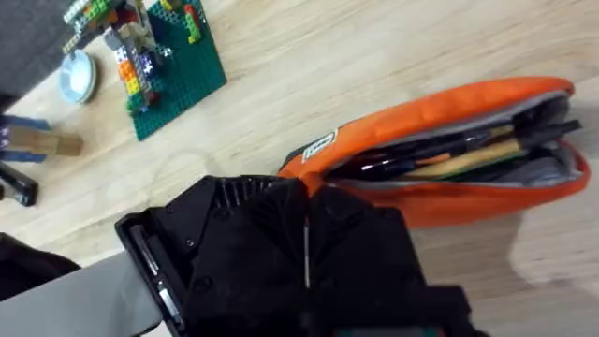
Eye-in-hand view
<question>Tell me how far it is between the pens at <468, 161> and the surface at <442, 265>. Answer in cm.</question>
<answer>Best guess: 10.6 centimetres.</answer>
<question>Quick one: depth of the pens at <468, 161>, in cm?</question>
<answer>Roughly 22.4 centimetres from the viewpoint.</answer>
<question>Based on this photo, what's the distance between the surface at <213, 87> and the surface at <392, 73>, in cm?</question>
<answer>About 21.0 centimetres.</answer>
